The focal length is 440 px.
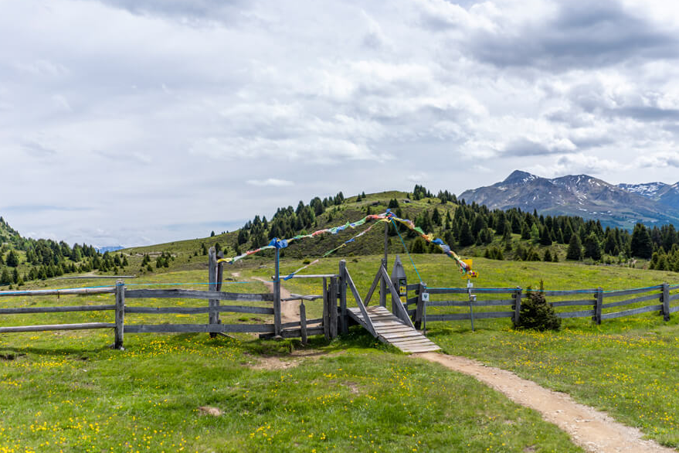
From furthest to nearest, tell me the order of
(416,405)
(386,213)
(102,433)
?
1. (386,213)
2. (416,405)
3. (102,433)

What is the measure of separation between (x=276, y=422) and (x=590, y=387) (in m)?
9.55

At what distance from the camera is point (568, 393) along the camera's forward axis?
42.5ft

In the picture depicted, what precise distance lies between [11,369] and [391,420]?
35.8 feet

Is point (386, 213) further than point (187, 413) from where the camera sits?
Yes

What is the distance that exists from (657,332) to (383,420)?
18329 millimetres

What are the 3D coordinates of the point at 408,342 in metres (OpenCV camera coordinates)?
(2.95, 4.97, 18.73)

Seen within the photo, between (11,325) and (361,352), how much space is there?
1645cm

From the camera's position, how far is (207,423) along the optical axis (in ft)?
34.6

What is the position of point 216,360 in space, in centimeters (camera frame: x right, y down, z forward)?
(-425, 465, 1520)

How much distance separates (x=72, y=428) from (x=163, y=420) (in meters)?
1.83

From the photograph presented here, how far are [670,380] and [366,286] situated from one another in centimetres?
2672

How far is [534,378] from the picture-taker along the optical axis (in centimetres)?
1429

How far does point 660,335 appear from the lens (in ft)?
67.0

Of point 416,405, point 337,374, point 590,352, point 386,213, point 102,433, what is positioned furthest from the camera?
point 386,213

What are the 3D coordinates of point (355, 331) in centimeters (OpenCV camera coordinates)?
(78, 502, 2086)

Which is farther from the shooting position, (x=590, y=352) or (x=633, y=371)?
(x=590, y=352)

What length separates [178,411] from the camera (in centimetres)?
1099

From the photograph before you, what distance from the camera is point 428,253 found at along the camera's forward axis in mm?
77988

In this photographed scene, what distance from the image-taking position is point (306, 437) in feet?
32.3

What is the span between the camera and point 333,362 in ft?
51.5

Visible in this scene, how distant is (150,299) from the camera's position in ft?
118

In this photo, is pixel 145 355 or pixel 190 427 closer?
pixel 190 427
